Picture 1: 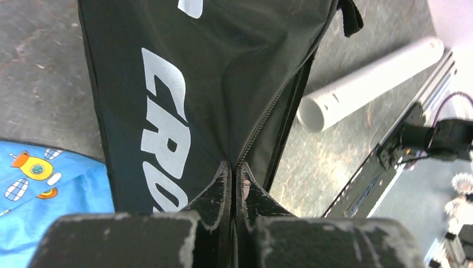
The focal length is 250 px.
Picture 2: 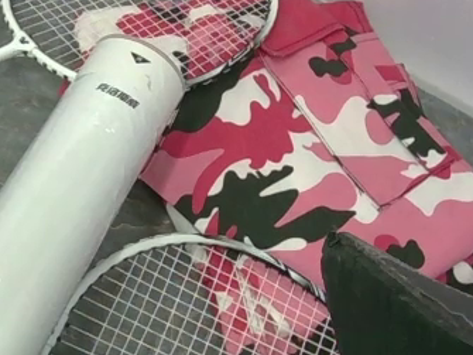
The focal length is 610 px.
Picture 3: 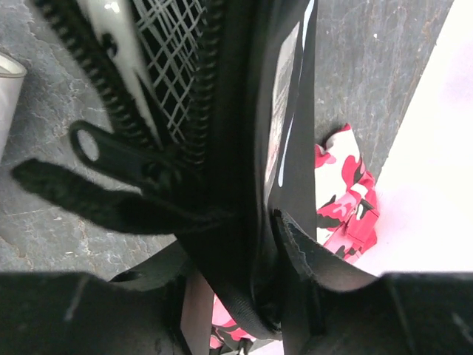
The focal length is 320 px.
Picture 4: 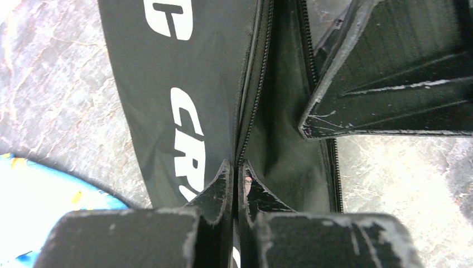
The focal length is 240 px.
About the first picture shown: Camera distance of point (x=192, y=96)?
~6.7 inches
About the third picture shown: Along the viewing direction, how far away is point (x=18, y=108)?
~8.8 inches
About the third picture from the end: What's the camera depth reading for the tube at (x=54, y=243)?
~12.4 inches
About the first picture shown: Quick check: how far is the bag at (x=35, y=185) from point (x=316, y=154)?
~17.1 inches
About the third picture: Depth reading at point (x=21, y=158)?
~9.4 inches
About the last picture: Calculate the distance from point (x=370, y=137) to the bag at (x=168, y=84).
~7.3 inches
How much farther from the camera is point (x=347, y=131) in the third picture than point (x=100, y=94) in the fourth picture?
3.7 inches
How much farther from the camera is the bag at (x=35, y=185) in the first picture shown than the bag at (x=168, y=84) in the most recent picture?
1.7 inches
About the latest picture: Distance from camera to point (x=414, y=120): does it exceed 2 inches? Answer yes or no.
Yes
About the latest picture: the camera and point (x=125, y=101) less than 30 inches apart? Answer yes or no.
Yes
